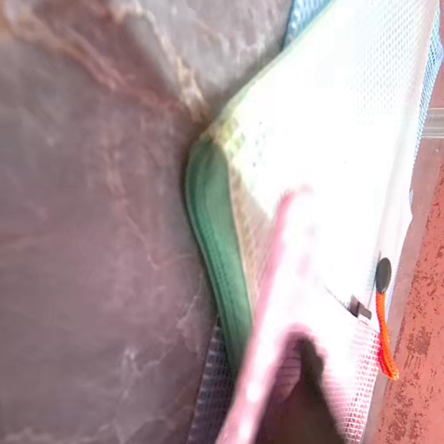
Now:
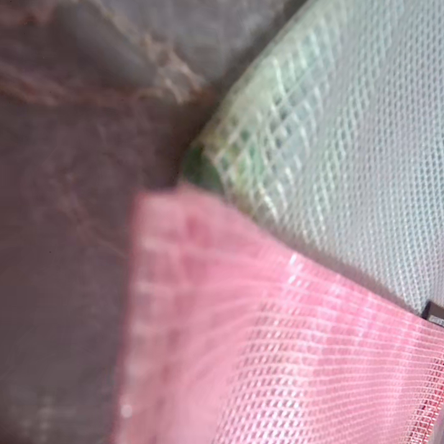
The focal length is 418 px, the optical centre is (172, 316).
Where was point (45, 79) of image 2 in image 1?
[112, 66]
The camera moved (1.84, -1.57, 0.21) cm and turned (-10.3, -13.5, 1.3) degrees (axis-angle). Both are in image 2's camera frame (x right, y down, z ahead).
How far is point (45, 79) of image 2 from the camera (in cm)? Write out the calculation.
In image 1: (112, 66)
Lens distortion: small, but non-square pixels can throw off triangulation
Depth by eye ≈ 4.8 cm
